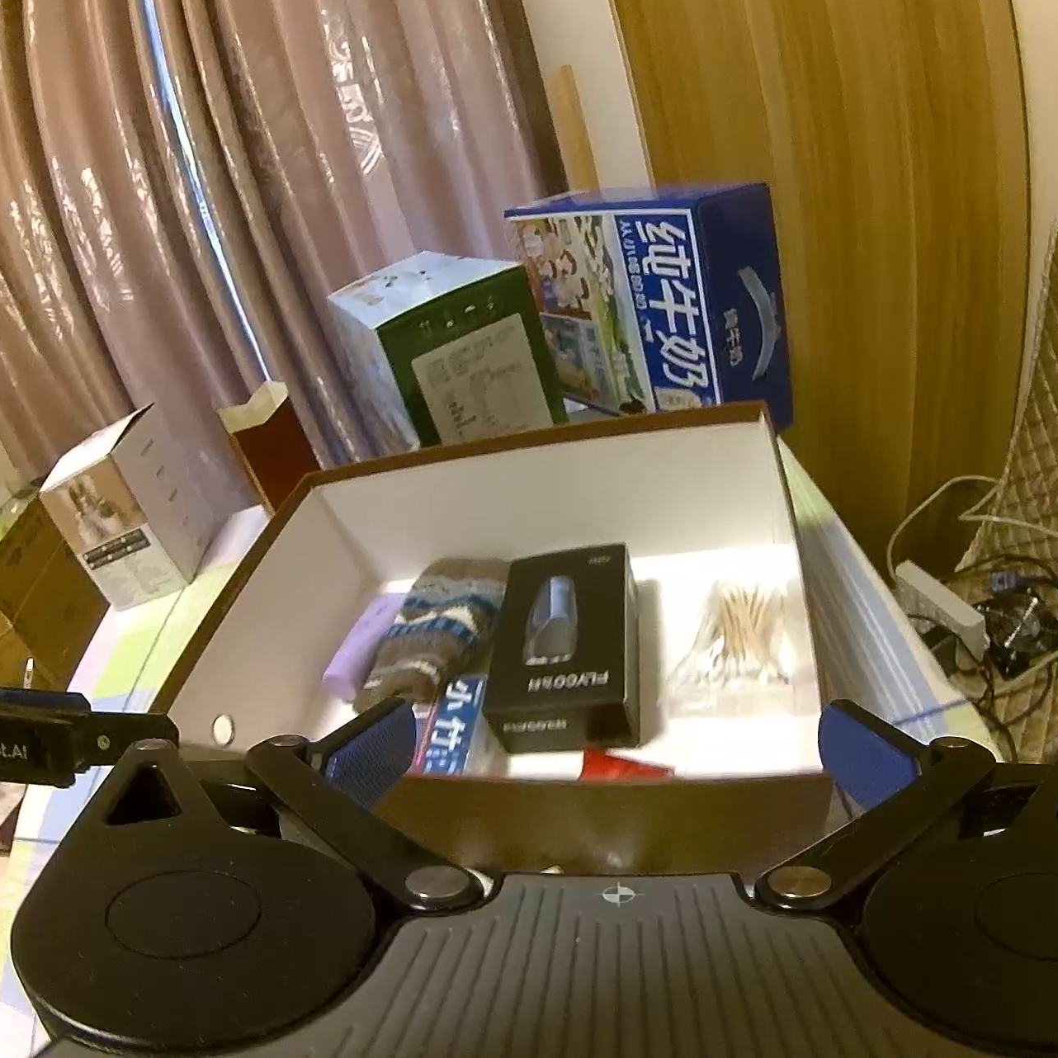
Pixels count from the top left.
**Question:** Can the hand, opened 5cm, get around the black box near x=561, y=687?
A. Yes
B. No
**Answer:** B. No

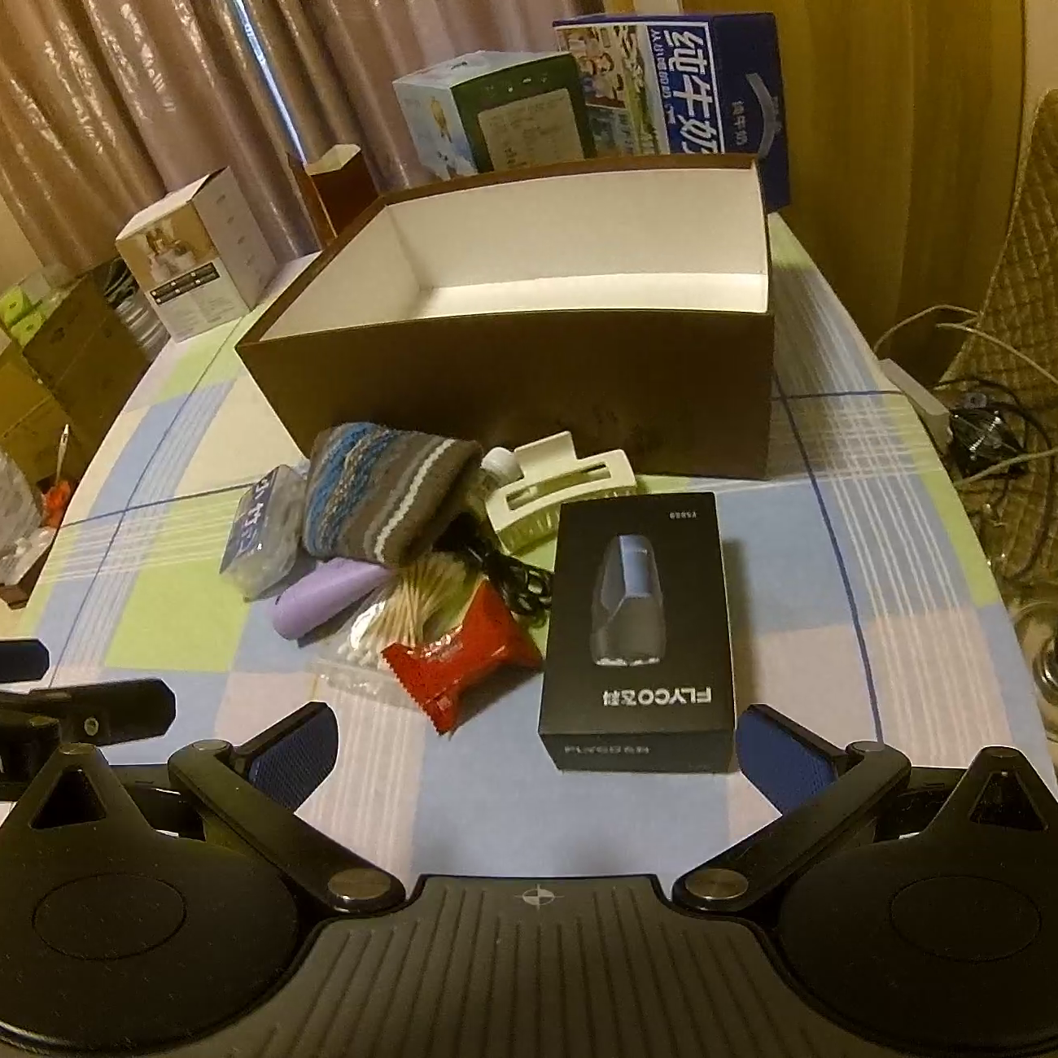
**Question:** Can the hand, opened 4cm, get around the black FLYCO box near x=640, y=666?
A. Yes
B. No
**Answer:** B. No

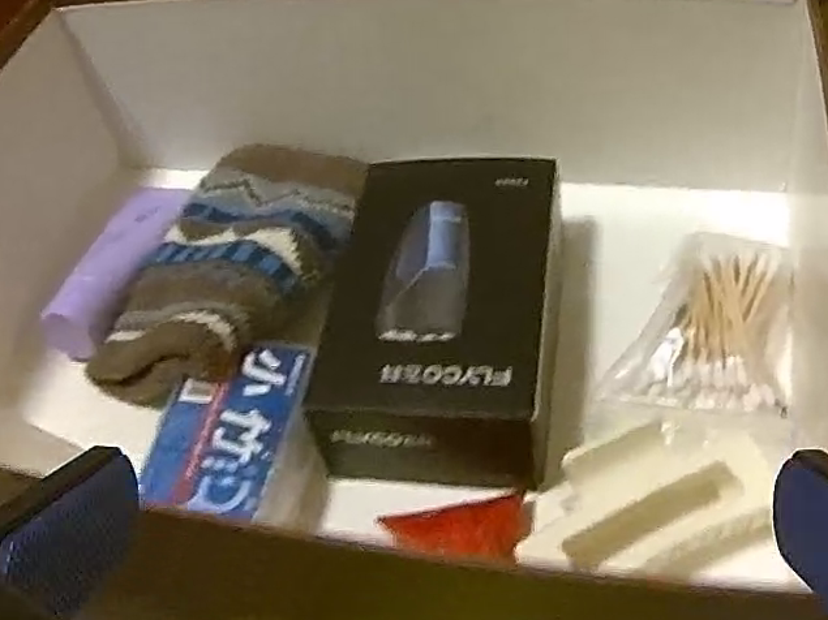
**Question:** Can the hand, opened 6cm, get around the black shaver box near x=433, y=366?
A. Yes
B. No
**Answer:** B. No

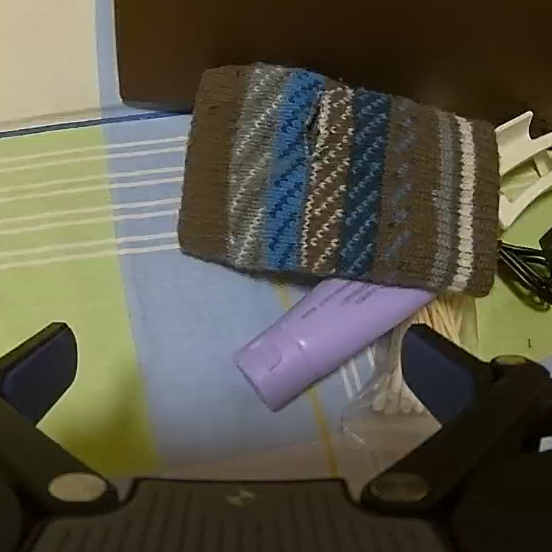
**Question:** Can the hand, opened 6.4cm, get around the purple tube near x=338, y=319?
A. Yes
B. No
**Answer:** A. Yes

